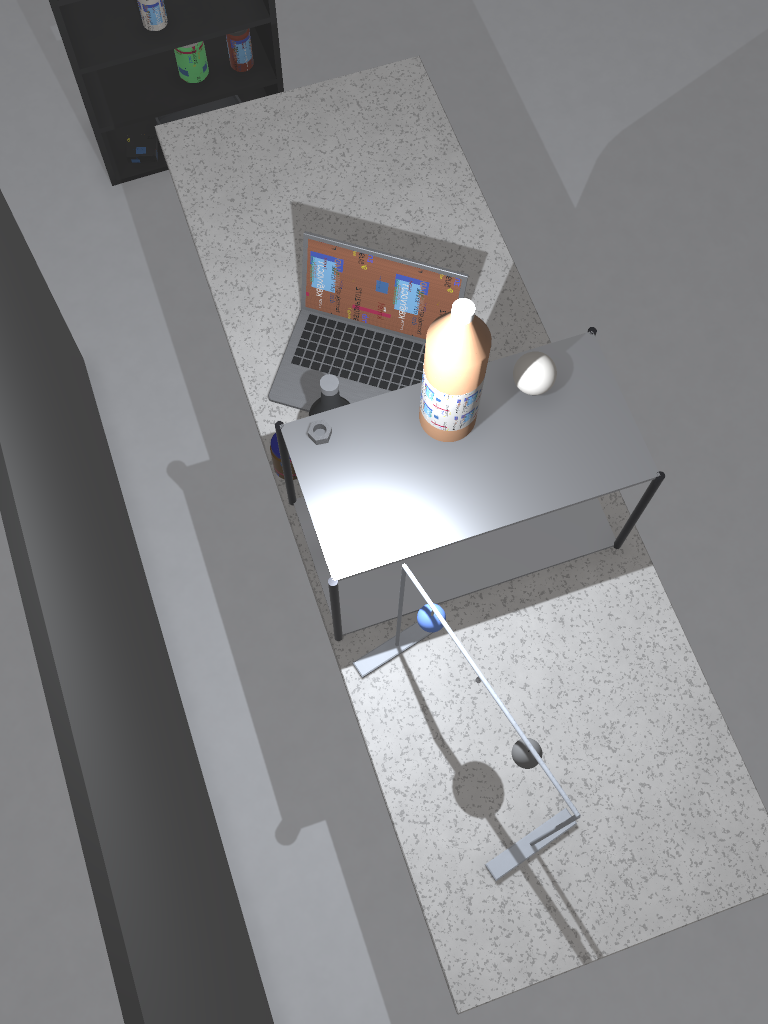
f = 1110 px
Prompt: how far is it the ball seen at [525, 755] to the laptop seen at [361, 321]
Use a full sentence.
Response: From the ball seen at [525, 755] to the laptop seen at [361, 321] it is 3.2 feet.

Prompt: Let me know the depth of the nut seen at [320, 425]. Use a full sentence.
Response: The estimated depth of the nut seen at [320, 425] from the camera is 5.5 feet.

Prompt: How far from the camera would you say the bottle seen at [454, 372] is? Use a full sentence.
Response: The picture puts the bottle seen at [454, 372] at a depth of 4.9 feet.

Prompt: Need to know the nearer one: the spot at [627, 140] or the ball seen at [525, 755]. Use a full sentence.
Response: Checking the spot at [627, 140] against the ball seen at [525, 755], the one with less depth is the ball seen at [525, 755].

Prompt: The laptop seen at [361, 321] is how far from the camera? Use a full sentence.
Response: The distance from the camera to the laptop seen at [361, 321] is 6.9 feet.

